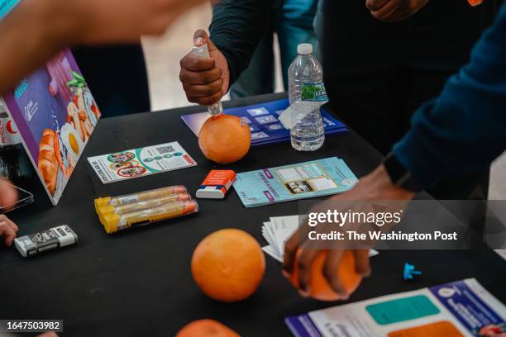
> Determine the physical width of the plastic water bottle at column 310, row 98. Give it in feet.
0.2 feet
> who is bigger, the plastic water bottle at column 310, row 98 or the blue folded booklet at column 264, row 122?
The blue folded booklet
> What's your best estimate of how long the stack of white card is? Give it in feet.
0.6 feet
> To grasp the orange fruit on table at column 228, row 265, what opening width is needed? Give it in feet.
0.3 feet
